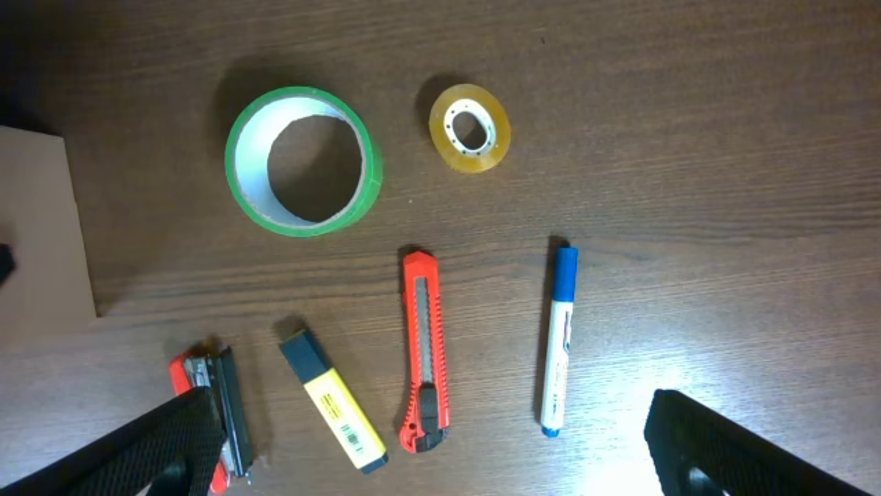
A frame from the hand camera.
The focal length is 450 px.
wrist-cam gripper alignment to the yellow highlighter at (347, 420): 2.6 in left, 6.9 in down
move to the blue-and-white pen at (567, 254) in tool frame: 3.5 in right, 2.5 in down, 8.2 in forward
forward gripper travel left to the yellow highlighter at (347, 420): 6.6 in
